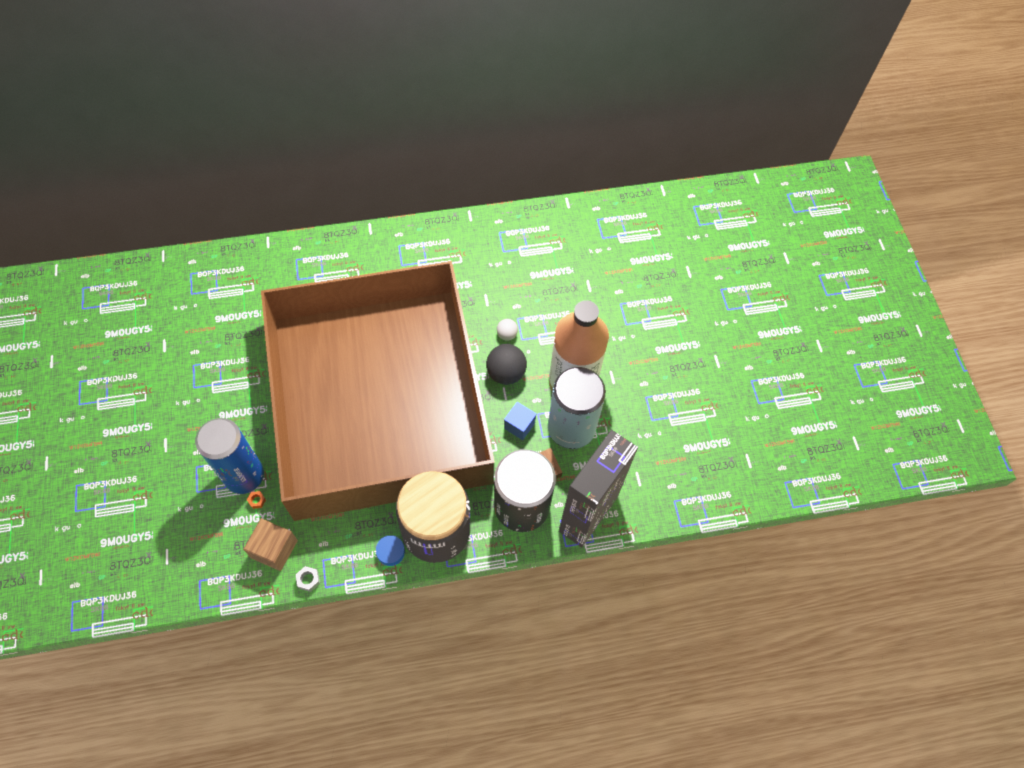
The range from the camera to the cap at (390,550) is 112.3 centimetres.
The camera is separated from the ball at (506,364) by 119.9 centimetres.
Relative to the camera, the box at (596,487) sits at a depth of 99.7 centimetres.
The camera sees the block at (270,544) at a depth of 109.3 centimetres.
